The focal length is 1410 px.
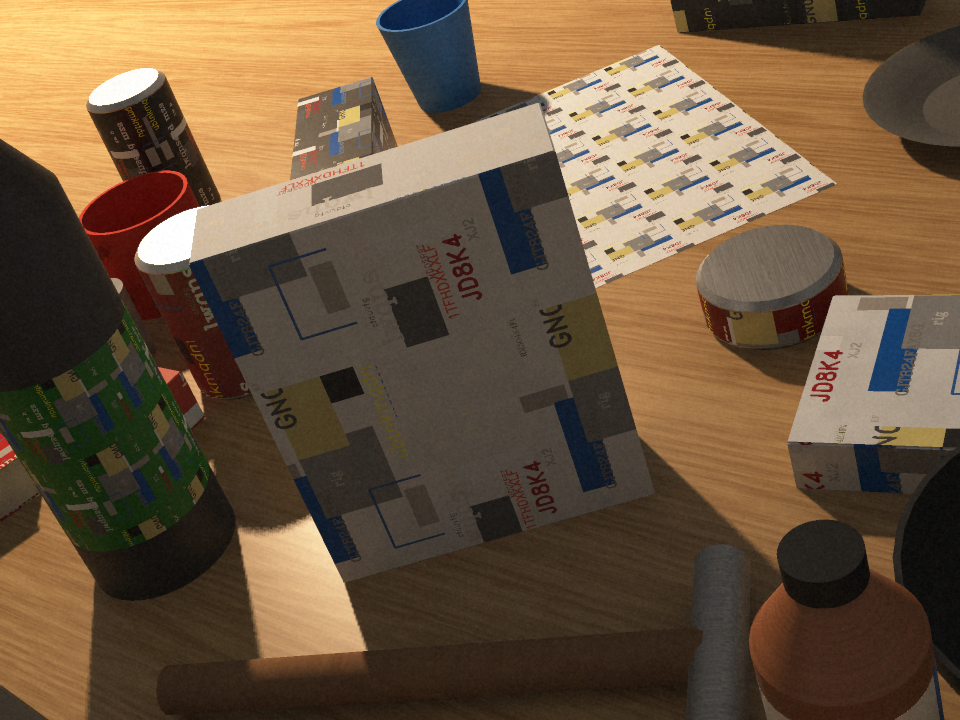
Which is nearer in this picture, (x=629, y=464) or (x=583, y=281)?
(x=583, y=281)

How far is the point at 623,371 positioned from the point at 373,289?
22.8 cm

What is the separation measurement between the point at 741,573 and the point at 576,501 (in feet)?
0.377

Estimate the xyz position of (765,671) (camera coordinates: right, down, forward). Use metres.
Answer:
(0.102, 0.111, 0.506)

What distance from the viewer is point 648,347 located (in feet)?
2.787

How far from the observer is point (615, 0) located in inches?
50.15

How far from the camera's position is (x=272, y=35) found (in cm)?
145.4

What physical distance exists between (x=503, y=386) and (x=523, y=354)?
0.021 m

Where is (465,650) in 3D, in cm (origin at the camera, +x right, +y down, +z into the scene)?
(-0.7, 13.6, 66.1)

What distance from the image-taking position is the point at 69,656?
778mm

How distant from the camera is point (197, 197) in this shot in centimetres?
114.0

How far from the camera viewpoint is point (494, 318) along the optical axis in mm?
674

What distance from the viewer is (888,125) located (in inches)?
36.73

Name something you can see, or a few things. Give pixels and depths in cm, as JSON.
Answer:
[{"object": "cup", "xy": [433, 51], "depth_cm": 115.1}, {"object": "bottle", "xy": [841, 636], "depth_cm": 48.6}]

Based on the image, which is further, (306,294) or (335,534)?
(335,534)

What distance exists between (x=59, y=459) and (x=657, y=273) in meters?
0.391

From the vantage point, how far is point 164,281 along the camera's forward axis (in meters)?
0.877

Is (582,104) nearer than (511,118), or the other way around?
(511,118)
